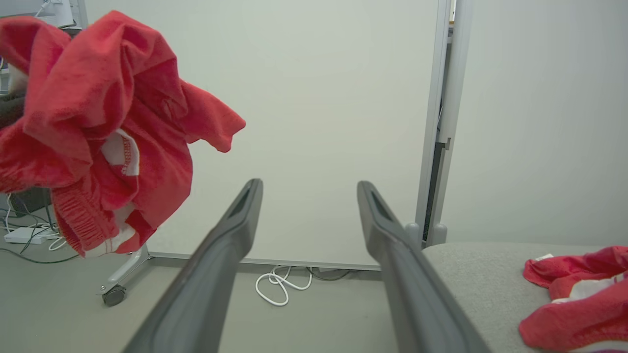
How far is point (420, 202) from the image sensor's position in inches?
28.19

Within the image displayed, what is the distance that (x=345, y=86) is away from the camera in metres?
0.635

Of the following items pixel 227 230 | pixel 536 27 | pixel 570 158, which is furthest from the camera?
pixel 570 158

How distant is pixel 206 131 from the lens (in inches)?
7.40

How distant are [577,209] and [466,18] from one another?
2.074ft

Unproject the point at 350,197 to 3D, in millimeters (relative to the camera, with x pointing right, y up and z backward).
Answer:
(115, -67, -732)

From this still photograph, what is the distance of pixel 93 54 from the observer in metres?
0.106

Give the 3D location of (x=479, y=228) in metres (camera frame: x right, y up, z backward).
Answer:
(0.509, -0.163, -0.719)

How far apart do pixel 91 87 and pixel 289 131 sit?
59.1 centimetres

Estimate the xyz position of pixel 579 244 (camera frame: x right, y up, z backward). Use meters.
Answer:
(0.817, -0.213, -0.688)

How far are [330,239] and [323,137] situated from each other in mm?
337

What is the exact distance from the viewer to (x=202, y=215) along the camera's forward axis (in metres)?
0.819

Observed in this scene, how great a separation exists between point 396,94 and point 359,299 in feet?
2.078

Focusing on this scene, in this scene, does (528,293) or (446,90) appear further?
(446,90)

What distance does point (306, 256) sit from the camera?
82.3 centimetres

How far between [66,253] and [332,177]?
1.226 metres

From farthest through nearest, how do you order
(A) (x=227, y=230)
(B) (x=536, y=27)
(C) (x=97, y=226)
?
(B) (x=536, y=27)
(C) (x=97, y=226)
(A) (x=227, y=230)

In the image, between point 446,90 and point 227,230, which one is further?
point 446,90

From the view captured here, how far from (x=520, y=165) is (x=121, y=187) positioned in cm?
85.1

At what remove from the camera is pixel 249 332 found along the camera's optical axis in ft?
2.178

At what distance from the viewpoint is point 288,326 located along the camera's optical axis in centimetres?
68.2

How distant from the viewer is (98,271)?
2.955 feet

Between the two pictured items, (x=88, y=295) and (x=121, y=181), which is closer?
(x=121, y=181)
